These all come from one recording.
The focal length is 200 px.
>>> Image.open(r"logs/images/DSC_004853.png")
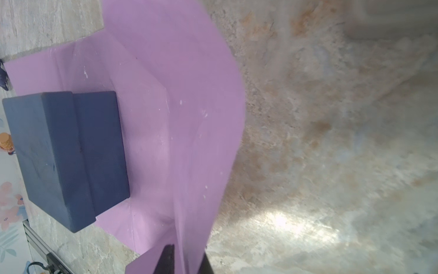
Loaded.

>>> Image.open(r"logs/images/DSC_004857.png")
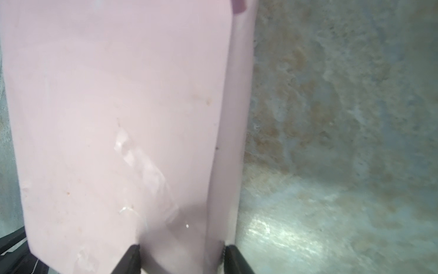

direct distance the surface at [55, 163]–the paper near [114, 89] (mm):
60
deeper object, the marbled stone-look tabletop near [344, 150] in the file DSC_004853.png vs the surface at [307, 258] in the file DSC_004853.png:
surface at [307, 258] in the file DSC_004853.png
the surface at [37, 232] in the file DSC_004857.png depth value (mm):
112
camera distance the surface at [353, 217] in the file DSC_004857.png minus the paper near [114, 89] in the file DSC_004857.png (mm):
55
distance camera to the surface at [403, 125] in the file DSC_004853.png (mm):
119
